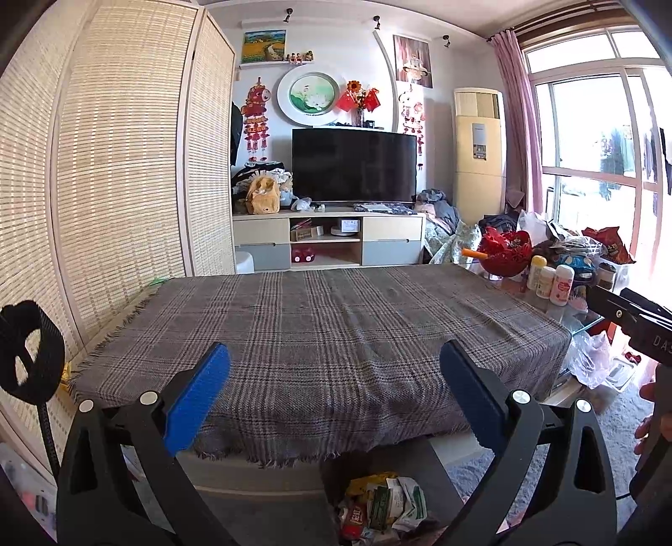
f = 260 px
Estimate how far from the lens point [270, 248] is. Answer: Its depth is about 1.741 meters.
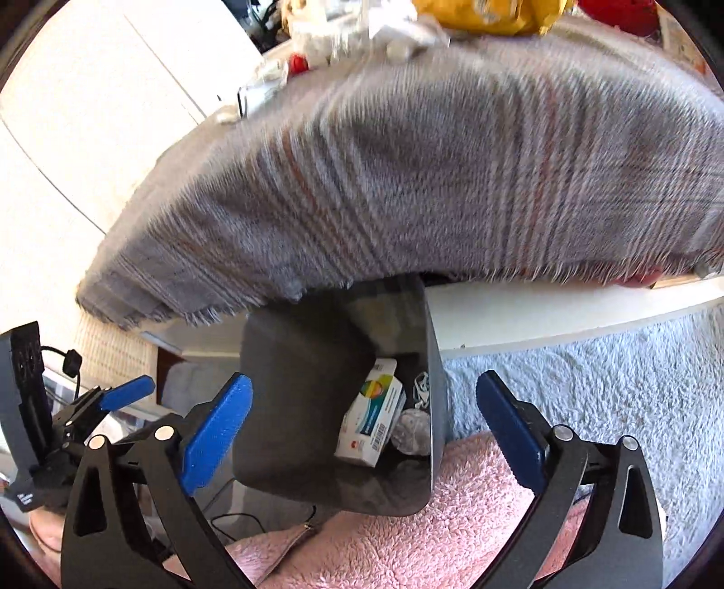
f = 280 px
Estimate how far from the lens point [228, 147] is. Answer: Its depth is about 0.150 meters.
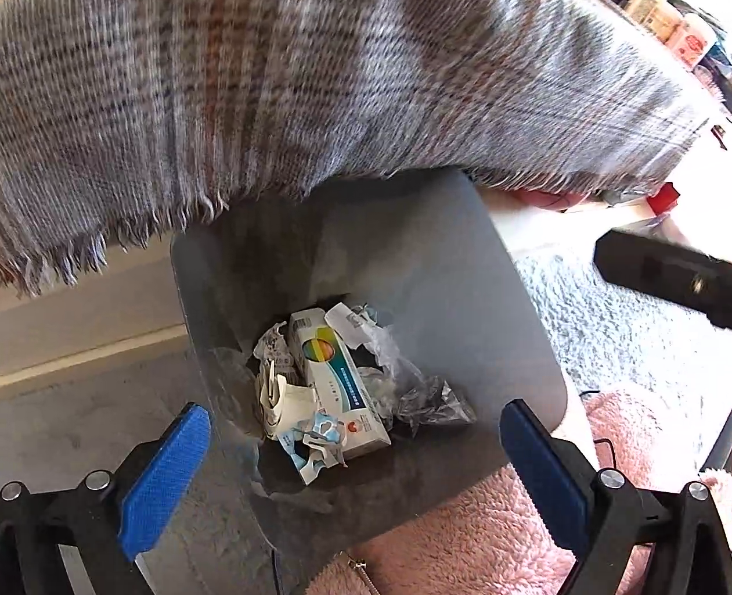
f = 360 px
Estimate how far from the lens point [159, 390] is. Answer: Its depth is about 0.334 meters.
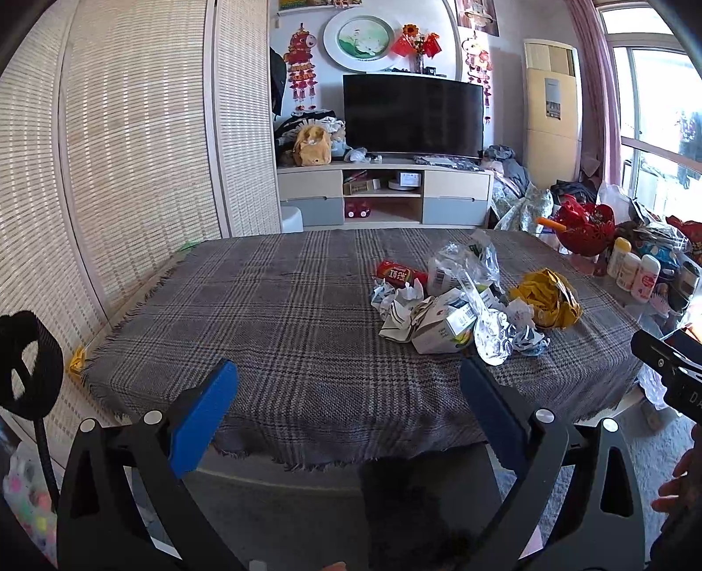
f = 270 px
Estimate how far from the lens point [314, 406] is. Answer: Its depth is about 0.256 meters.
